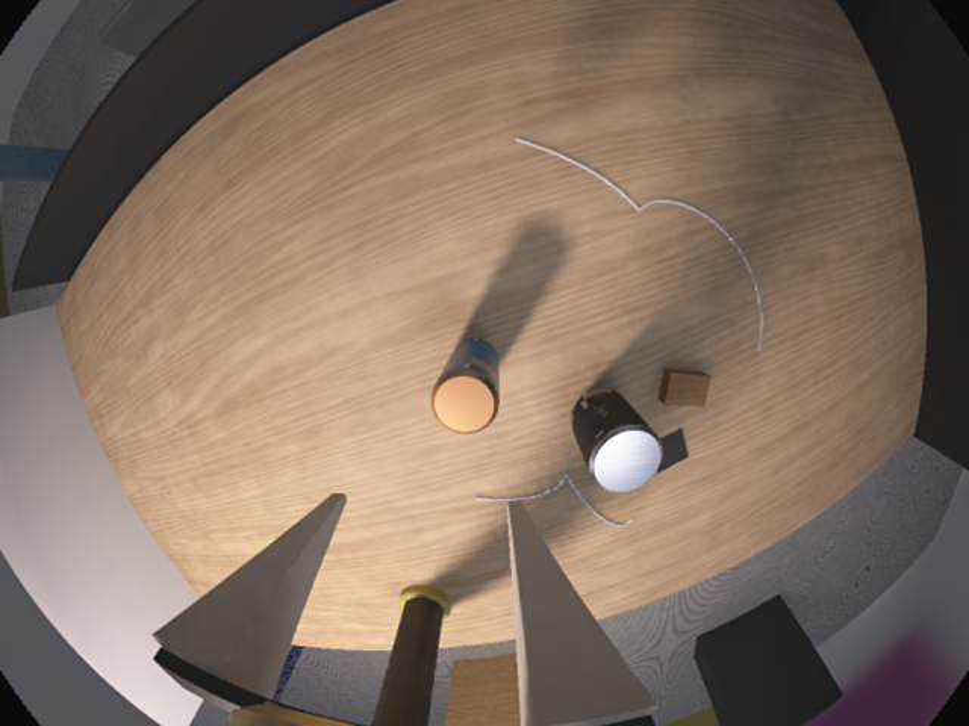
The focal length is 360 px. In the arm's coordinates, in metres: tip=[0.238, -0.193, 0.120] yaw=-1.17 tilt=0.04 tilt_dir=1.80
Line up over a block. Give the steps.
Block: at (683, 387)
Going straight down, the gripper lands at: (454, 406)
Offset right in the picture ~ 0.253 m
Offset up in the picture ~ -0.023 m (measured in the arm's xy plane; from this camera angle, the point appears above the landing spot)
Picture right, in the arm's axes = (cos(yaw), sin(yaw)) = (cos(-1.17), sin(-1.17)) = (0.390, -0.921)
Picture up, in the arm's axes = (-sin(yaw), cos(yaw)) = (0.921, 0.390)
Move = offset right * picture right + offset up * picture up = 0.253 * (0.390, -0.921) + (-0.023) * (0.921, 0.390) = (0.077, -0.242) m
New position = tip + move = (0.238, -0.193) + (0.077, -0.242) = (0.315, -0.435) m
Length of the move = sqrt(0.077**2 + (-0.242)**2) = 0.254 m
Lined up already (within 0.02 m)? 0.254 >= 0.02, so no
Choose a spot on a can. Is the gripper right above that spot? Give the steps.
Can: at (468, 387)
Going straight down, the gripper lands at: (454, 406)
Offset right in the picture ~ 0.011 m
Offset up in the picture ~ 0.016 m
Picture right, in the arm's axes = (cos(yaw), sin(yaw)) = (cos(-1.17), sin(-1.17)) = (0.390, -0.921)
Picture up, in the arm's axes = (-sin(yaw), cos(yaw)) = (0.921, 0.390)
Move = offset right * picture right + offset up * picture up = 0.011 * (0.390, -0.921) + 0.016 * (0.921, 0.390) = (0.019, -0.004) m
New position = tip + move = (0.238, -0.193) + (0.019, -0.004) = (0.257, -0.197) m
Length of the move = sqrt(0.019**2 + (-0.004)**2) = 0.019 m
Lined up (within 0.02 m)? 0.019 < 0.02, so yes
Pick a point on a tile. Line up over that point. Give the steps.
Tile: at (673, 449)
Going straight down, the gripper lands at: (454, 406)
Offset right in the picture ~ 0.267 m
Offset up in the picture ~ -0.115 m
Picture right, in the arm's axes = (cos(yaw), sin(yaw)) = (cos(-1.17), sin(-1.17)) = (0.390, -0.921)
Picture up, in the arm's axes = (-sin(yaw), cos(yaw)) = (0.921, 0.390)
Move = offset right * picture right + offset up * picture up = 0.267 * (0.390, -0.921) + (-0.115) * (0.921, 0.390) = (-0.002, -0.291) m
New position = tip + move = (0.238, -0.193) + (-0.002, -0.291) = (0.236, -0.484) m
Length of the move = sqrt((-0.002)**2 + (-0.291)**2) = 0.291 m
Lined up already (within 0.02 m)? 0.291 >= 0.02, so no
